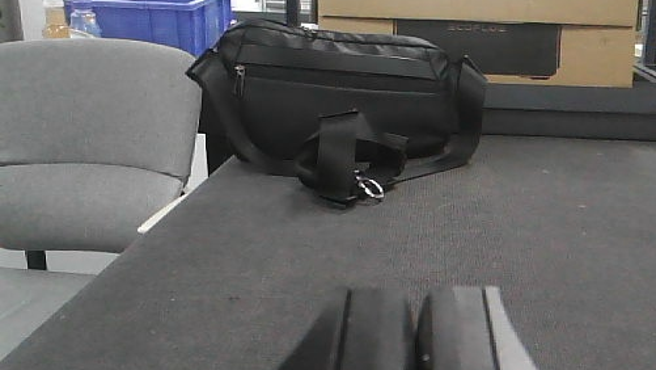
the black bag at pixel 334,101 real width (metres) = 0.333
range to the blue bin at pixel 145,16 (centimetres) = 143.2
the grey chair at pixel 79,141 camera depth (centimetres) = 117.8
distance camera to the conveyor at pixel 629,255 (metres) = 0.548
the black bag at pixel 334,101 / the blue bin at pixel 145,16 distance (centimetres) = 85.9
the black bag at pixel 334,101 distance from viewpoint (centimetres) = 76.4
